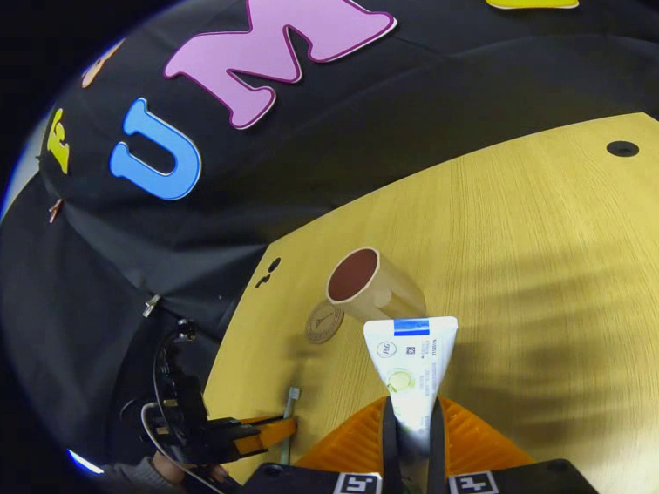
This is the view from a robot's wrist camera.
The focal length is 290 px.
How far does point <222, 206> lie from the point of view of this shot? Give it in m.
Its depth is about 0.745 metres.
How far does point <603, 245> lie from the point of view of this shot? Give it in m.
Its depth is about 0.172 metres.
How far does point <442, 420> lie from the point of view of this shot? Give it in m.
Its depth is about 0.091 metres.
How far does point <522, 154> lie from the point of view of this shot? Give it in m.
Its depth is about 0.357 metres.
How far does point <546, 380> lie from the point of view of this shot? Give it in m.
Its depth is about 0.144 metres.
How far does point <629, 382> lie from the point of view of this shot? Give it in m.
Its depth is about 0.085 metres.
